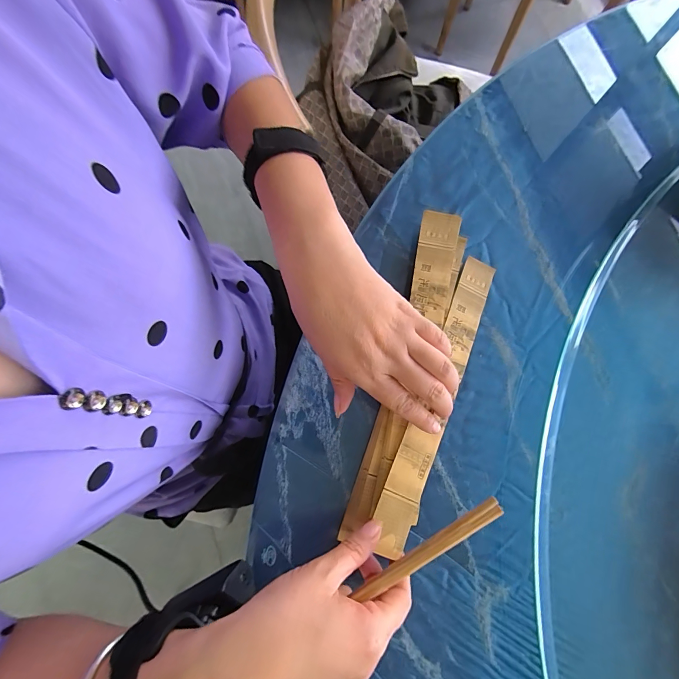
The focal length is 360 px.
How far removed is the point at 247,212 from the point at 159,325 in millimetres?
994

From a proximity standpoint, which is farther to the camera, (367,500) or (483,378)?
(483,378)

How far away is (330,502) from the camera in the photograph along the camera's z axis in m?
0.302

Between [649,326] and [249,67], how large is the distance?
1.318 feet

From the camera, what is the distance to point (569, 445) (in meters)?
0.322

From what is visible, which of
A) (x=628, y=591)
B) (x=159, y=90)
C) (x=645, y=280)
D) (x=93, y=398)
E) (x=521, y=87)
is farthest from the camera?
(x=521, y=87)

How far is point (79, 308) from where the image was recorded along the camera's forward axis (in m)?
0.182

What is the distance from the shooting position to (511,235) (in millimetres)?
347

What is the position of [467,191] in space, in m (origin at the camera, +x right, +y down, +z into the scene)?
(0.129, -0.149, 0.359)

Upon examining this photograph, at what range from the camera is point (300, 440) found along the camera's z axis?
1.015 ft

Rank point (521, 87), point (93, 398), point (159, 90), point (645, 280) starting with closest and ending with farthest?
point (93, 398) < point (159, 90) < point (645, 280) < point (521, 87)

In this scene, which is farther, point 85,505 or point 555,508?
point 555,508

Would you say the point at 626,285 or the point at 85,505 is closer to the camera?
the point at 85,505

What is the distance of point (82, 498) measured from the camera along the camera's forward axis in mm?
203

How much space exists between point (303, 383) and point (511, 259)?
0.229 m

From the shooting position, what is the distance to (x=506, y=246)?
34.5 cm

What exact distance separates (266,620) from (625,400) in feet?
1.088

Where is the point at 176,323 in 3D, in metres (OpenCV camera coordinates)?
(-0.109, -0.011, 0.239)

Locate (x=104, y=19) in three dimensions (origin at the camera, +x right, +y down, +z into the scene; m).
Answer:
(-0.136, -0.185, 0.206)

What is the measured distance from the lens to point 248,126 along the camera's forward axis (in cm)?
29.5

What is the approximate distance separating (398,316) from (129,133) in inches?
8.35

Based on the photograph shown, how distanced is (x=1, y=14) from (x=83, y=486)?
237 mm

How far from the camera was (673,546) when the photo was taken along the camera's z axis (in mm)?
275
